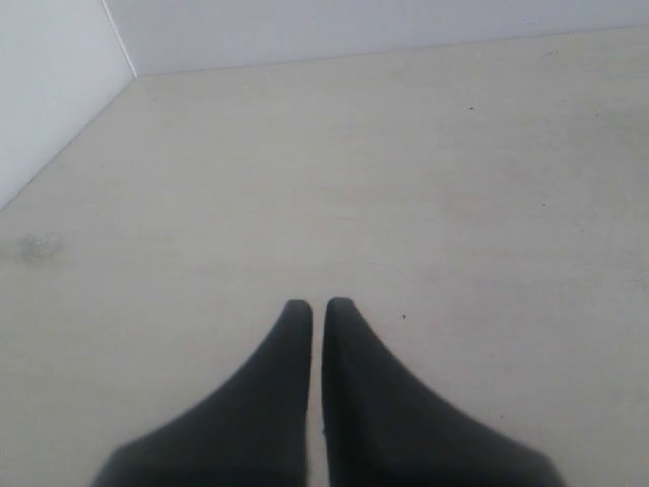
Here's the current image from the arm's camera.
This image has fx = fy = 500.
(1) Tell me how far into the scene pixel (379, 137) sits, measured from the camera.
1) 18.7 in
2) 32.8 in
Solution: 1)
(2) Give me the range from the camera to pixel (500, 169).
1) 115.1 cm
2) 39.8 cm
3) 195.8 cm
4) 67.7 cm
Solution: 2)
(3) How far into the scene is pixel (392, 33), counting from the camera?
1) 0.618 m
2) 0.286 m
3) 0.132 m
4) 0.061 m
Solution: 1)
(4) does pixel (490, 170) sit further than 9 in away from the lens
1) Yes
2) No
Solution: 1)
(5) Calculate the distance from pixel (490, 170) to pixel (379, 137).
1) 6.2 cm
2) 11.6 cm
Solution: 2)
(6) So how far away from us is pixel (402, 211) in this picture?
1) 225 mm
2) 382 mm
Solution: 2)
